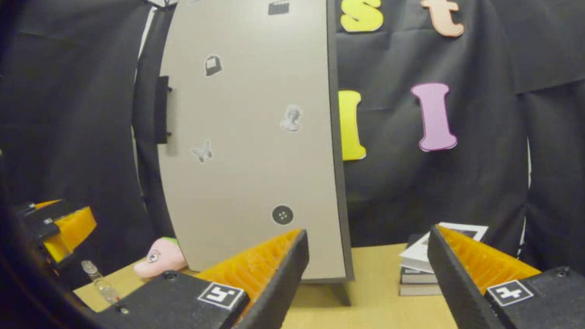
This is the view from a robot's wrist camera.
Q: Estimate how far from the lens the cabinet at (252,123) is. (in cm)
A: 44.7 cm
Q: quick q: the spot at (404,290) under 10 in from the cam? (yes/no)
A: No
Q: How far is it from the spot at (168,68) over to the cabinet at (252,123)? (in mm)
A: 258 mm
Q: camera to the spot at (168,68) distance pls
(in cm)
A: 46.4 cm
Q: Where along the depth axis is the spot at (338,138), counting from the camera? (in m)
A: 0.431 m
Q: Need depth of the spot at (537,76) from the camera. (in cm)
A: 54.1 cm
